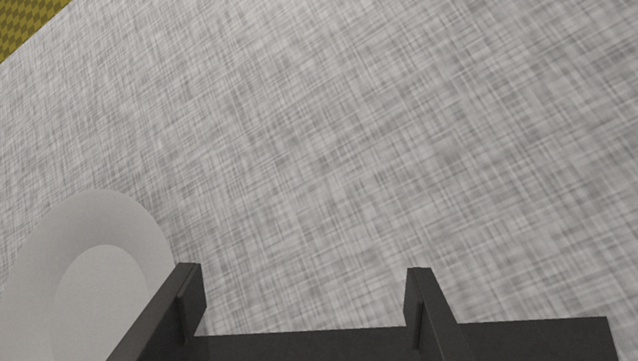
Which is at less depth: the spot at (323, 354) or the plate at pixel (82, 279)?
The spot at (323, 354)
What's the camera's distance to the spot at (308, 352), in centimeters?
18.8 centimeters
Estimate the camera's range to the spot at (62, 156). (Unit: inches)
11.8 inches
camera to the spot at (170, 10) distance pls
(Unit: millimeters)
281 millimeters
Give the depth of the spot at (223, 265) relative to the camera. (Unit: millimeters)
219 millimeters
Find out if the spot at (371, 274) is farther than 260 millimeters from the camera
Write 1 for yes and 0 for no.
0
